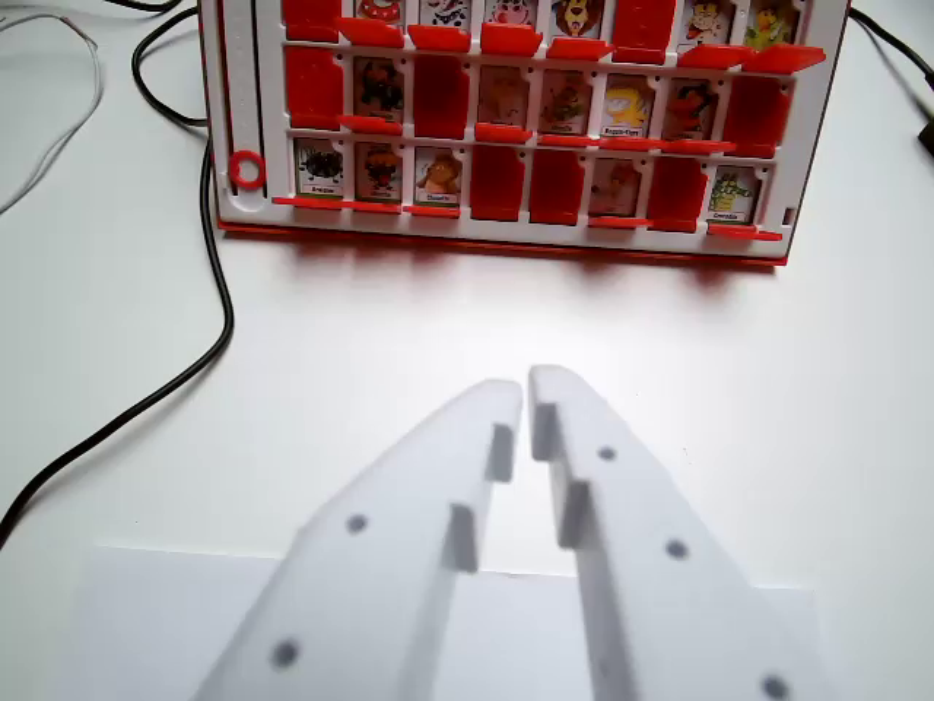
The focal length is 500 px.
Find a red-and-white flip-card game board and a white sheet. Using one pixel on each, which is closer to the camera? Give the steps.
Red-and-white flip-card game board: at (504, 232), depth ≈ 27.5 cm
White sheet: at (146, 614), depth ≈ 19.5 cm
Compare the depths: 19.5 < 27.5
Answer: white sheet
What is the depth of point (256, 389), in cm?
24.2
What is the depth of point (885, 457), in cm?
23.4
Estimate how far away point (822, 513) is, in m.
0.22
